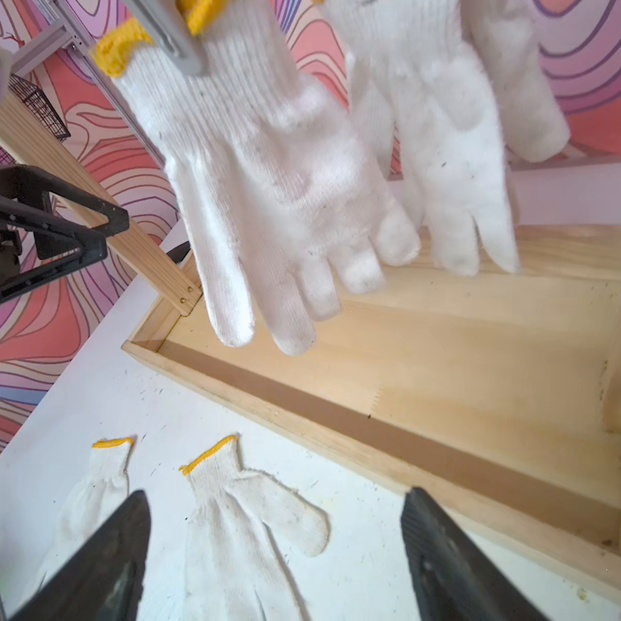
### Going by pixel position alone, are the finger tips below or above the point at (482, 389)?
Below.

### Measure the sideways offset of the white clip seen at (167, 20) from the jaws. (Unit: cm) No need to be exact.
Left: 4 cm.

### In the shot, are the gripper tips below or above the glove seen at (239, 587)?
Above.

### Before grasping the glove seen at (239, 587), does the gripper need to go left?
Yes.

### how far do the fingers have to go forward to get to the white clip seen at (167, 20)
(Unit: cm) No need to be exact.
8 cm.

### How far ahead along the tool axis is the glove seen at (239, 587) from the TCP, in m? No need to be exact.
0.11 m.

